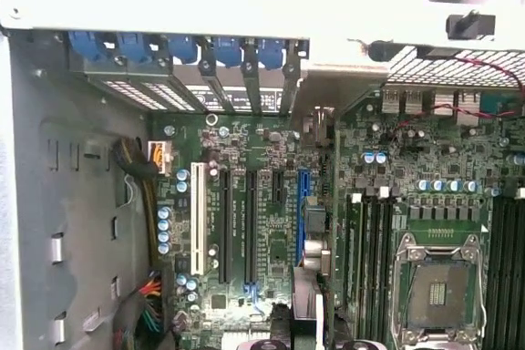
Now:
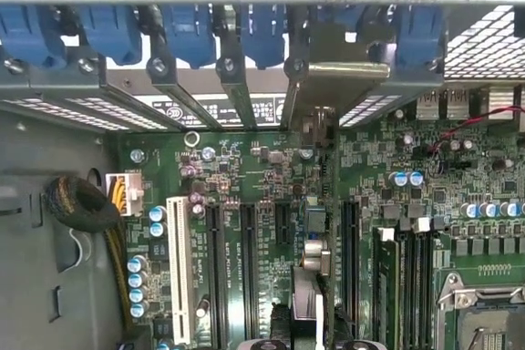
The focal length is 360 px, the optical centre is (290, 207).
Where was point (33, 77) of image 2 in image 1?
[129, 68]
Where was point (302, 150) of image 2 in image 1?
[295, 132]
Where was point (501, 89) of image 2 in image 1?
[444, 92]
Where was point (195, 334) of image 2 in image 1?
[207, 270]
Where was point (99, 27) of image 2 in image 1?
[177, 41]
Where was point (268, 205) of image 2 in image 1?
[267, 173]
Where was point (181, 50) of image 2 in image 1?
[222, 56]
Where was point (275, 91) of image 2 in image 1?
[277, 86]
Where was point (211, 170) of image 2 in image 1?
[224, 144]
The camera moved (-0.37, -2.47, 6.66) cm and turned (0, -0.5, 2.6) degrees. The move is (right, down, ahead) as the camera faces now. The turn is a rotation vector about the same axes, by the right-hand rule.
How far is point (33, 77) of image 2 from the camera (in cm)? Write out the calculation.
Match in image 1: (129, 68)
Lens distortion: small
With the camera's turn undone = (129, 68) rotated by (0, 0.5, -2.6) degrees = (127, 76)
Disparity in x = 127 - 33 = 94 px
Pixels from centre = 127 - 290 = -163 px
Depth = (focal length * move right - pixels from centre * move ahead) / disparity = (360 * (-0.37) - (-163) * 6.66) / 94 = (-133.2 - (-1085.58)) / 94 = 952.38 / 94 = 10.1 cm
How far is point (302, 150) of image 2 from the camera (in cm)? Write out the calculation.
Match in image 1: (295, 132)
Lens distortion: small
With the camera's turn undone = (295, 132) rotated by (0, 0.5, -2.6) degrees = (295, 132)
Disparity in y = 132 - 150 = -18 px
Pixels from centre = 132 - 207 = -75 px
Depth = (focal length * move down - pixels from centre * move ahead) / disparity = (360 * (-2.47) - (-75) * 6.66) / (-18) = (-889.2 - (-499.5)) / (-18) = -389.7 / (-18) = 21.6 cm
